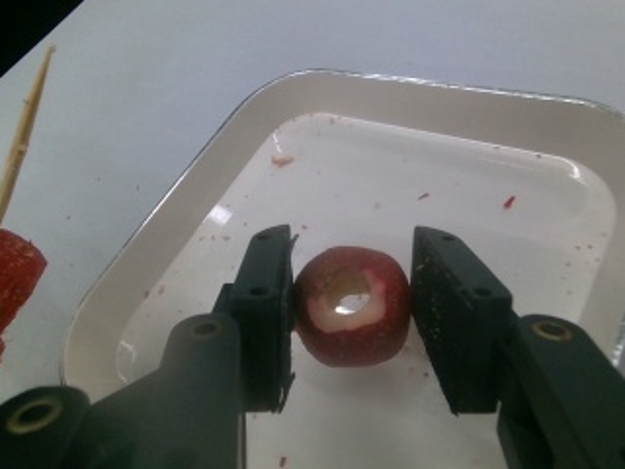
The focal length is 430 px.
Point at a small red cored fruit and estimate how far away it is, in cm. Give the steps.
Location: (350, 284)
Edges: (352, 247), (352, 366)
Size in pixels = 366 - 247 = 119 px
True size ~ 2.5 cm
Distance from the camera = focal length * true size / size in pixels = 430 * 2.5 / 119 = 9.0 cm
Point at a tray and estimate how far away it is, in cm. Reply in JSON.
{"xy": [356, 157], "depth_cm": 16.3}
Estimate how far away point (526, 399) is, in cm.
6.0
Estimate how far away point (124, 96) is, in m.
0.267
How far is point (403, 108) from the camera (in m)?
0.158
